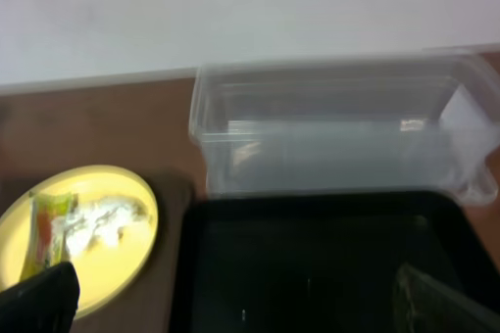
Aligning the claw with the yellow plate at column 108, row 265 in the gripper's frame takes 0.13 meters left and 0.15 meters down.
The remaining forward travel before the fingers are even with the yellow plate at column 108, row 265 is 0.18 meters.
